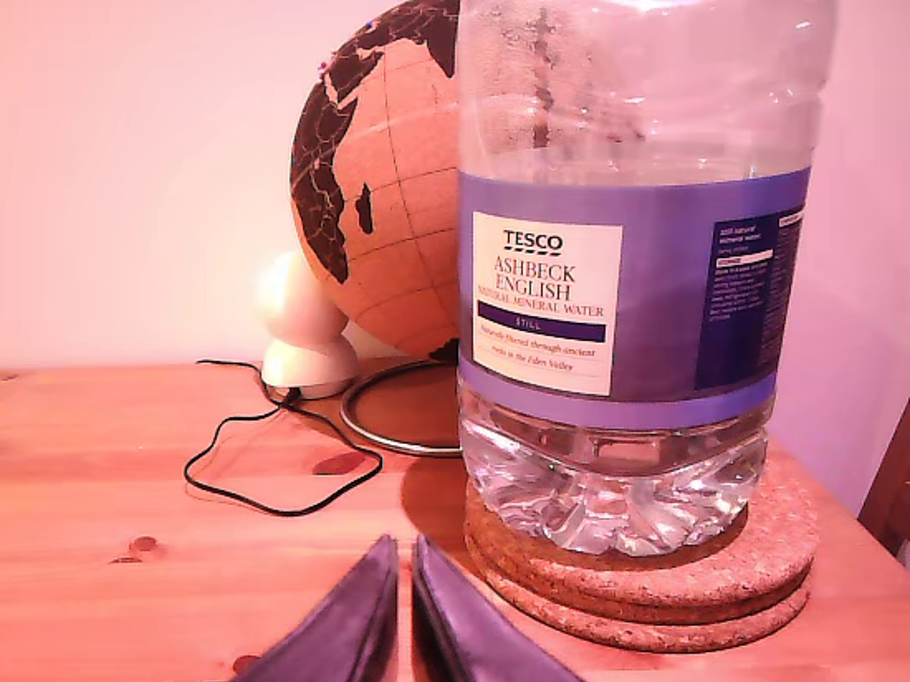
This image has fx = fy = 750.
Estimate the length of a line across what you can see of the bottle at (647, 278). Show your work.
Physical size ≈ 14.1 cm
Opposite edges: (460, 278), (791, 278)
Size in the image = 791 - 460 = 331 px
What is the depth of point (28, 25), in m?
0.625
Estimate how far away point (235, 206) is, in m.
0.682
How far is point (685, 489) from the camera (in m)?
0.343
